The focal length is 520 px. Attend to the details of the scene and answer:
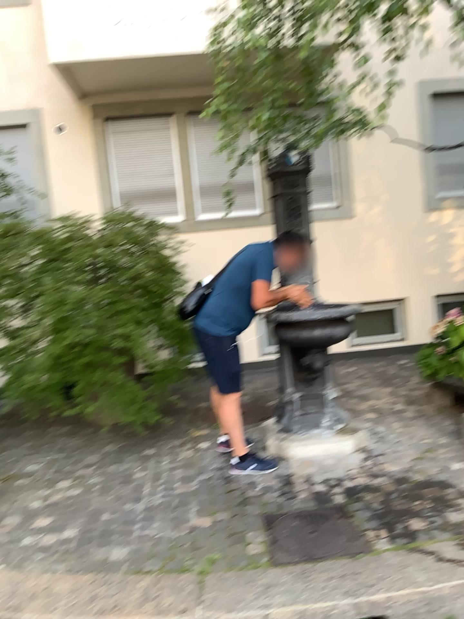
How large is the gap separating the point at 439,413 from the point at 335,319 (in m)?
1.54

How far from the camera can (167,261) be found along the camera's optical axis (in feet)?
14.3

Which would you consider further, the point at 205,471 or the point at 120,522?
the point at 205,471

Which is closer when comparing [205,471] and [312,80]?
[312,80]

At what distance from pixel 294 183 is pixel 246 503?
6.97 ft

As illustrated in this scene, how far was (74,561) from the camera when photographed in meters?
2.57

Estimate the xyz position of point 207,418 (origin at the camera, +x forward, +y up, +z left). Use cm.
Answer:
(451, -97, 22)

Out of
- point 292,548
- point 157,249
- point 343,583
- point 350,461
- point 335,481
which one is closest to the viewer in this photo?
point 343,583

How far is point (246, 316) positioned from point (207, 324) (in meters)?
0.26

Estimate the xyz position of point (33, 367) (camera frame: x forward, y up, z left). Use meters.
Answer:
(4.01, -0.46, 1.55)

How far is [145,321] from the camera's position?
4160mm

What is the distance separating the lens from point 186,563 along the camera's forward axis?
244cm

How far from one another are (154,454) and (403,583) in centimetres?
207

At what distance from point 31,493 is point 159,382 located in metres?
1.28

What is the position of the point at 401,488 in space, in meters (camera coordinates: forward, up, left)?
(2.98, -1.04, -0.97)

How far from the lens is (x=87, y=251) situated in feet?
13.1

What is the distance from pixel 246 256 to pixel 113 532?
173cm

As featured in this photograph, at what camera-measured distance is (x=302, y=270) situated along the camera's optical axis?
142 inches

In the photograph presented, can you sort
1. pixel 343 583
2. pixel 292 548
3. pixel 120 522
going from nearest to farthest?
pixel 343 583 → pixel 292 548 → pixel 120 522

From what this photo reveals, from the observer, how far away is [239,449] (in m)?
3.39

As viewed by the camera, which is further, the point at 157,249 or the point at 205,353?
the point at 157,249

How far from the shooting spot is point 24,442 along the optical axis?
434 centimetres

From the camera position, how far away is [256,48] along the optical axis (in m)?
2.96
